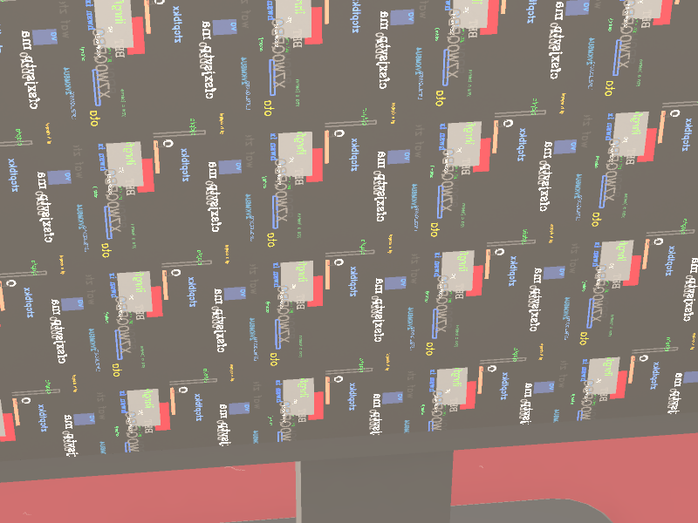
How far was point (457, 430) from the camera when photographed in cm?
77.2

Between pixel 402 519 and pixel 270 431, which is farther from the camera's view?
pixel 402 519

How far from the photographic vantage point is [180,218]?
69.5 cm

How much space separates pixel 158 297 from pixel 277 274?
39 mm

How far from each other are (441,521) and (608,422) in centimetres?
8.0

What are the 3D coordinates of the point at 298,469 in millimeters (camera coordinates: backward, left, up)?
(-803, 18, -76)

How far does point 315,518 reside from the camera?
0.808 meters

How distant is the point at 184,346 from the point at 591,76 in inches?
6.46

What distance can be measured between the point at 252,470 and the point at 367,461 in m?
0.172

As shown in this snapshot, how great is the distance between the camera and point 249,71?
66.1cm

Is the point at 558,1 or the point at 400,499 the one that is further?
the point at 400,499

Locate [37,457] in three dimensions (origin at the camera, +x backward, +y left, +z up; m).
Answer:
(-0.758, 0.107, -0.067)

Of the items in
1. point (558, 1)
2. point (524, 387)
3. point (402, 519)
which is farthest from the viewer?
point (402, 519)

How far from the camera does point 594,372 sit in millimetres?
759

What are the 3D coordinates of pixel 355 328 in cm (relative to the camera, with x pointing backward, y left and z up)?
(-73.4, -0.2, -2.2)

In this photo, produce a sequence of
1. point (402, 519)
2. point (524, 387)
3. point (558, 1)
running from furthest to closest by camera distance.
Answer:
point (402, 519)
point (524, 387)
point (558, 1)

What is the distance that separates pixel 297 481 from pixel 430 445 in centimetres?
6.8

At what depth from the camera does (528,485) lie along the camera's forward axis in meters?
0.949

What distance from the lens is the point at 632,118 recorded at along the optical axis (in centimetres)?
68.8

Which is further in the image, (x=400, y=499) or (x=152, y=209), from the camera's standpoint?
(x=400, y=499)

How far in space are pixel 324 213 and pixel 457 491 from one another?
0.277m

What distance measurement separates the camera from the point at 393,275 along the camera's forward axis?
0.720m

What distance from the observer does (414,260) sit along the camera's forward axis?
71.7 cm
